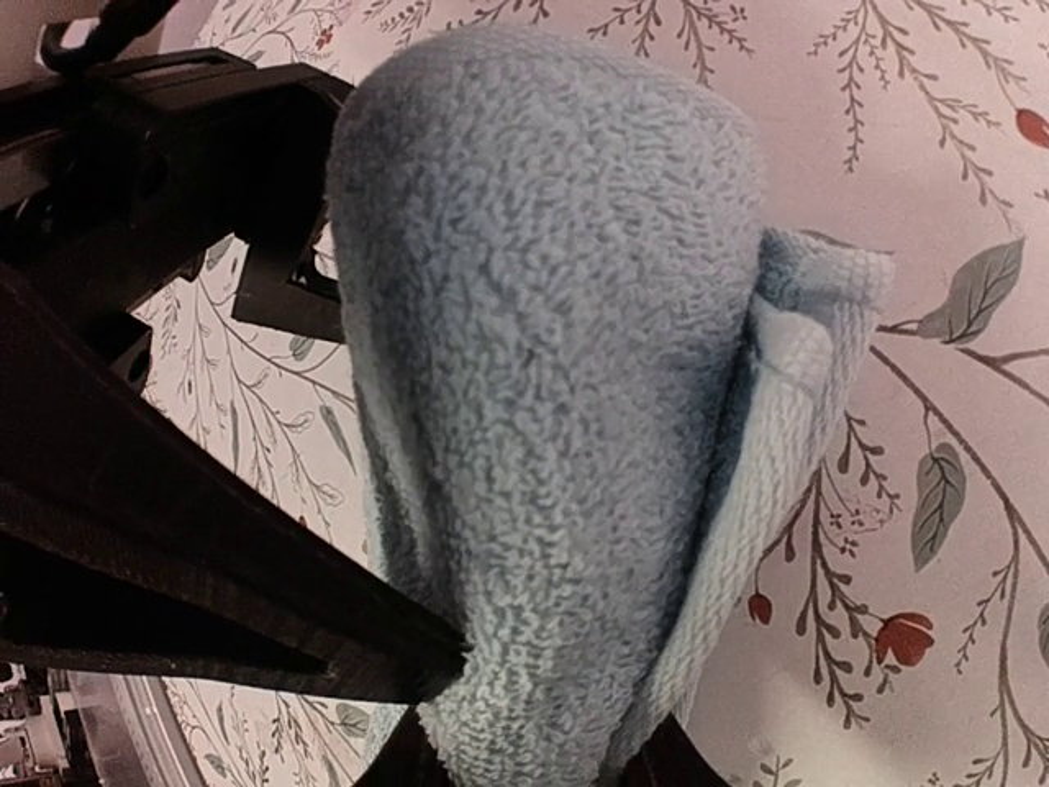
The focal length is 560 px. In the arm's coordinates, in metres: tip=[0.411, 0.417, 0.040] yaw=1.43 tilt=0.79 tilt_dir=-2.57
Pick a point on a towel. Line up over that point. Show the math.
Towel: pixel (607, 364)
Going straight down, the gripper lands at: (607, 633)
Gap right in the picture ≈ 0.027 m
Gap up in the picture ≈ 0.051 m
Picture right, in the arm's axes = (cos(yaw), sin(yaw)) = (cos(1.43), sin(1.43)) = (0.140, 0.990)
Picture up, in the arm's axes = (-sin(yaw), cos(yaw)) = (-0.990, 0.140)
Move = gap right * picture right + gap up * picture up = 0.027 * (0.140, 0.990) + 0.051 * (-0.990, 0.140) = (-0.047, 0.034) m
Goal = tip + move = (0.411, 0.417) + (-0.047, 0.034) = (0.364, 0.451) m
Length of the move = sqrt((-0.047)^2 + 0.034^2) = 0.058 m
Lined up to begin with (within 0.02 m)? 0.058 >= 0.02, so no
